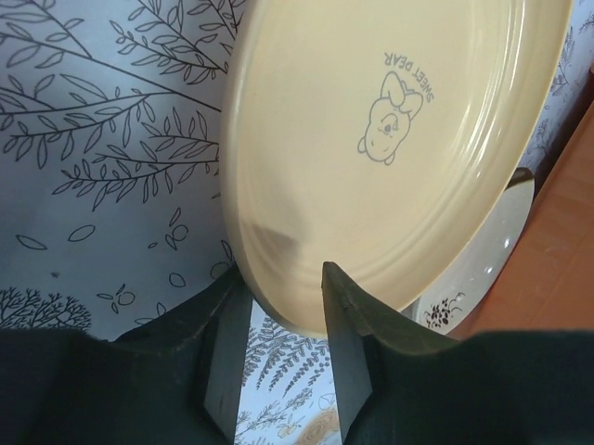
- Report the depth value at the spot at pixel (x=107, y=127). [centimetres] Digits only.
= 9.6
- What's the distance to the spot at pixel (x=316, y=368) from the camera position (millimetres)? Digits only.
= 233
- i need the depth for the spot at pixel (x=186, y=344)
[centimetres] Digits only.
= 6.6
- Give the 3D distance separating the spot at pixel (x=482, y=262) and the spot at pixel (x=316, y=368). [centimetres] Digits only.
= 17.5
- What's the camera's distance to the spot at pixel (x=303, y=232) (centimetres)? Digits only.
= 15.5
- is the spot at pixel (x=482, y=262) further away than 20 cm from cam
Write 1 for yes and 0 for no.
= 1
